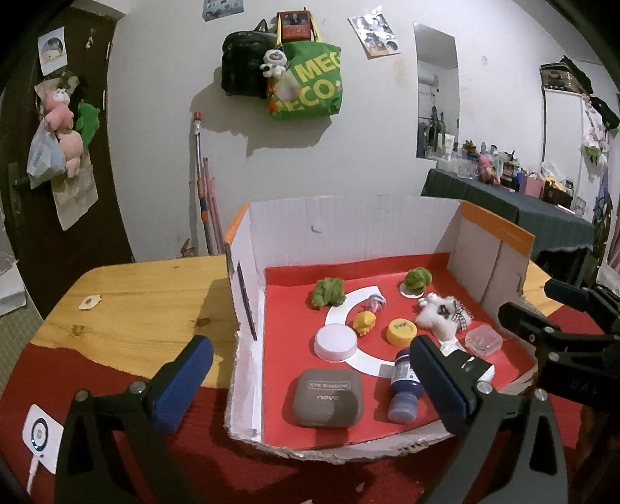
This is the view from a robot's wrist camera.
Query: Which side edge of the frame is the white plush bear closest to: right or left?
Options: left | right
Result: right
Query: After a vertical flip (top swapped with bottom), which half of the image would the white plush bear be in, right or left?
Options: left | right
Result: right
Query: Relative to the blue bottle at pixel <403, 392>, does the white plush bear belong to the foreground or the background of the shot?
Options: the background | the foreground
Result: the background
Query: Does the blue bottle at pixel <403, 392> fail to be nearer the camera than the white plush bear?
Options: no | yes
Result: no
